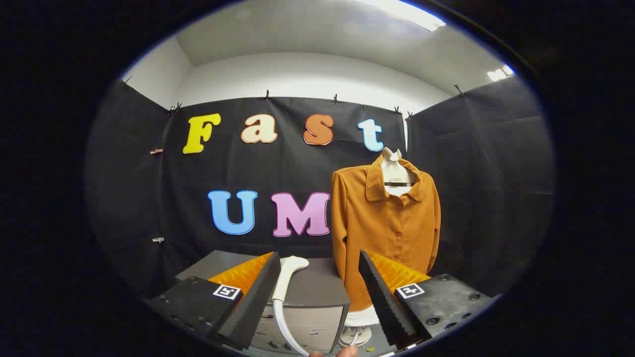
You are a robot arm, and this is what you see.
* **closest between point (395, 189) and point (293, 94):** Point (395, 189)
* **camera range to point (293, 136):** 997 mm
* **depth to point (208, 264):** 442 mm
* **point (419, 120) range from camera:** 1084 mm
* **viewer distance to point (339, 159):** 1069 mm
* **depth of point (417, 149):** 1127 mm
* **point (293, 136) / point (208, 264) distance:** 937 mm
